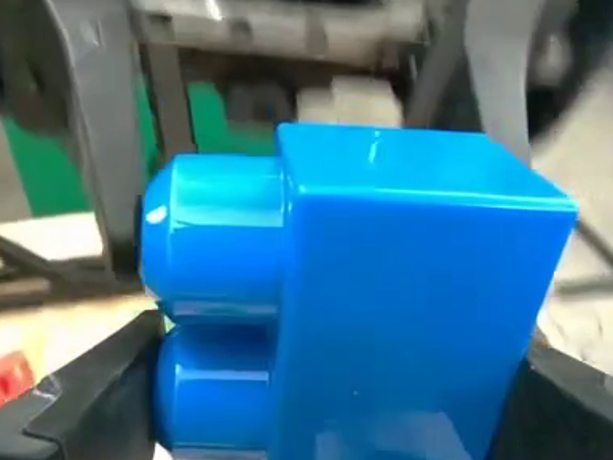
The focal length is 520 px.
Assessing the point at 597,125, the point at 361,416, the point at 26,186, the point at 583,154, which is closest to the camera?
the point at 361,416

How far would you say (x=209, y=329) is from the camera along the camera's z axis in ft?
0.29

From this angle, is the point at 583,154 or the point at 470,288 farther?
the point at 583,154

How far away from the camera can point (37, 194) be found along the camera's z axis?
1482mm

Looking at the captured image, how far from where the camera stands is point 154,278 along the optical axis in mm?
78

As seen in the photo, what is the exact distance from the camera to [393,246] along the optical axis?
7.2 centimetres

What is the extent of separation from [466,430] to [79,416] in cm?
6.0

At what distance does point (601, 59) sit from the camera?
0.501 ft

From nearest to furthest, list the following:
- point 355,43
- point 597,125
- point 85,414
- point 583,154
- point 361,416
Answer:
1. point 85,414
2. point 361,416
3. point 355,43
4. point 583,154
5. point 597,125

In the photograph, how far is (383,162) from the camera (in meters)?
0.08

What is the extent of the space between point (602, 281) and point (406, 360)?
2124mm

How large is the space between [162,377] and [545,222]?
2.51 inches

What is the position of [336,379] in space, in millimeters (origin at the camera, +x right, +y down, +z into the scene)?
(4, 23, 79)

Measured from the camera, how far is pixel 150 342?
8.5 cm

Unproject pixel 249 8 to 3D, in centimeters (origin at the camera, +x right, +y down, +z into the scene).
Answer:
(-1.5, -5.8, 13.7)

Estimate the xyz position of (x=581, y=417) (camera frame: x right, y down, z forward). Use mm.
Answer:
(36, 24, 68)

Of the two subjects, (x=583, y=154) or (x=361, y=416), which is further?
(x=583, y=154)

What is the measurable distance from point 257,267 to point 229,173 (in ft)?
0.05

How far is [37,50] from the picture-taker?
117 mm

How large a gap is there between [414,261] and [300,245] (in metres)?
0.02

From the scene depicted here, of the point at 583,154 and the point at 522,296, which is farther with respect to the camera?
the point at 583,154

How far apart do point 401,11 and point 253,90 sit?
0.155 ft

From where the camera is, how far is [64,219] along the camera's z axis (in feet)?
2.50
